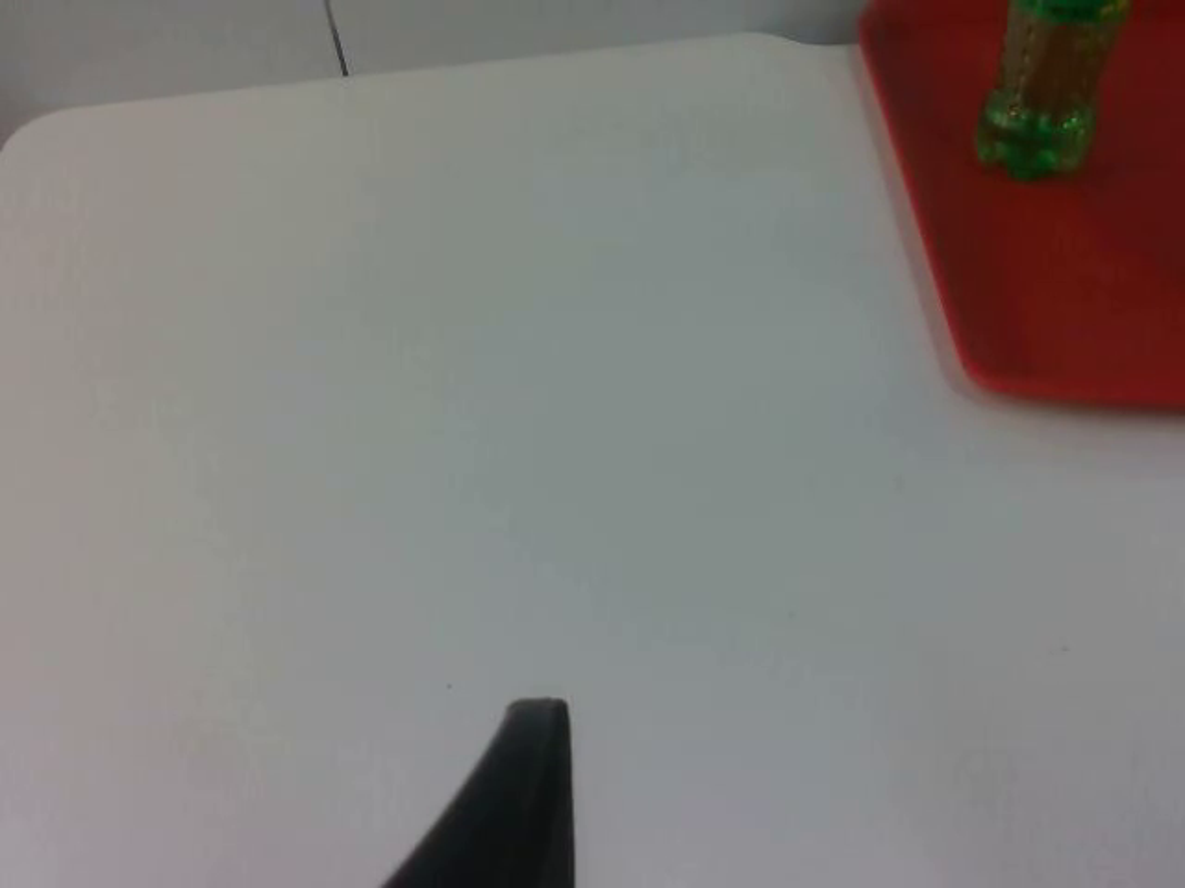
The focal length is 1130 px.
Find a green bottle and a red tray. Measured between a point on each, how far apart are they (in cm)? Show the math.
Green bottle: at (1034, 134), depth ≈ 60.8 cm
Red tray: at (1060, 272), depth ≈ 57.6 cm
Gap in the image plane ≈ 7.9 cm
Depth gap = 60.8 - 57.6 = 3.2 cm
Distance = √(gap in the image plane² + depth gap²) = √(7.9² + 3.2²) = 8.5 cm
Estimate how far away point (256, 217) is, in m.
0.644
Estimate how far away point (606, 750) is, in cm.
42.3
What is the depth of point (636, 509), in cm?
49.5
